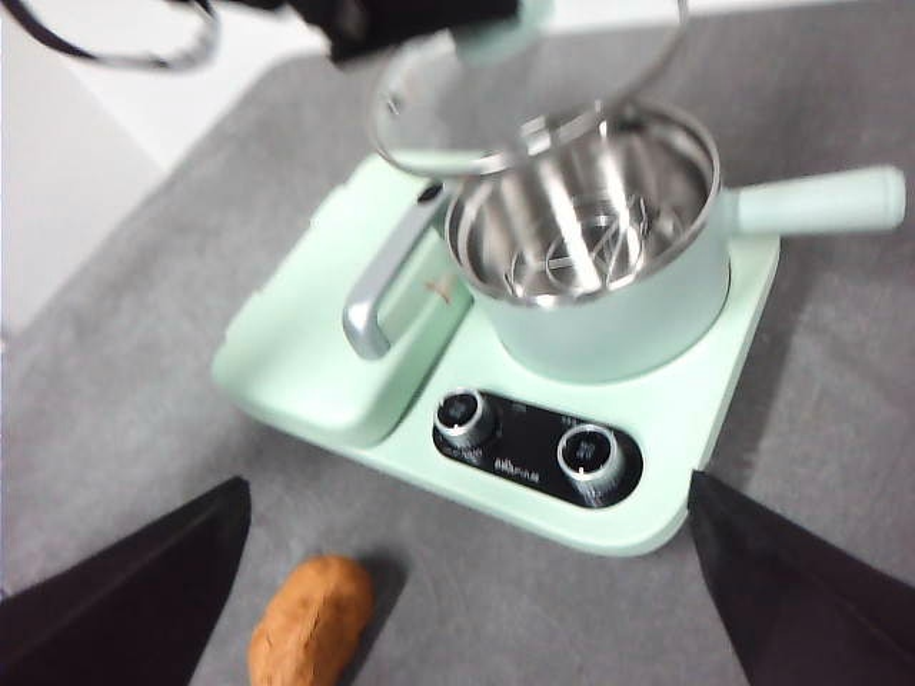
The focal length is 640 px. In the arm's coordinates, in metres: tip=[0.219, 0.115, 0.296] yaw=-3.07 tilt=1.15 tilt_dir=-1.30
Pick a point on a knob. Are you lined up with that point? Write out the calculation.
Knob: pixel (465, 420)
Where the gripper would land, going straight down: below the picture
Offset right in the picture ~ -0.085 m
Offset up in the picture ~ 0.162 m
Picture right, in the arm's axes = (cos(yaw), sin(yaw)) = (cos(-3.07), sin(-3.07)) = (-0.997, -0.072)
Picture up, in the arm's axes = (-sin(yaw), cos(yaw)) = (0.072, -0.997)
Move = offset right * picture right + offset up * picture up = -0.085 * (-0.997, -0.072) + 0.162 * (0.072, -0.997) = (0.096, -0.155) m
New position = tip + move = (0.219, 0.115) + (0.096, -0.155) = (0.315, -0.040) m
Distance to move = sqrt(0.096**2 + (-0.155)**2) = 0.182 m
Lined up (within 0.02 m)? 0.182 >= 0.02, so no
